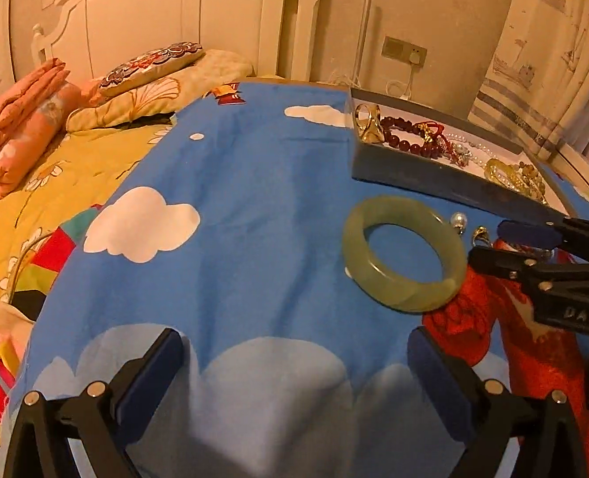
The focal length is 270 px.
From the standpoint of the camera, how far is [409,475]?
0.244 ft

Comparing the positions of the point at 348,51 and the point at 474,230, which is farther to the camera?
the point at 348,51

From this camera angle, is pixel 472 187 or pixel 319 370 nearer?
pixel 319 370

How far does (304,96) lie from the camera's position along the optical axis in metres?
0.330

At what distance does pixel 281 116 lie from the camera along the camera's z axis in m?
0.276

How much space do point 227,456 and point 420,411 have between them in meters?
0.086

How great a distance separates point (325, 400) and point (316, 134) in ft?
0.757

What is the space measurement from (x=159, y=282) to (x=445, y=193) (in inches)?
8.57

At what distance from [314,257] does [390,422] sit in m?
0.095

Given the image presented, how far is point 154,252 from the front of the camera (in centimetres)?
14.1

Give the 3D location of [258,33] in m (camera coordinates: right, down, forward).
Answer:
(-0.136, -0.782, 0.814)

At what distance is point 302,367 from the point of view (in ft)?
0.355

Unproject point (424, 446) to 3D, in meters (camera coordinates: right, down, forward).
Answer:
(0.058, 0.090, 0.083)

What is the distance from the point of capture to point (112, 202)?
0.160m

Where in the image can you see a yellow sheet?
(9, 211)

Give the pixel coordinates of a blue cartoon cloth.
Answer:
[231,229]

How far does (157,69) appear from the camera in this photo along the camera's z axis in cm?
61.8

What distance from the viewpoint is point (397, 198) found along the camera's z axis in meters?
0.168
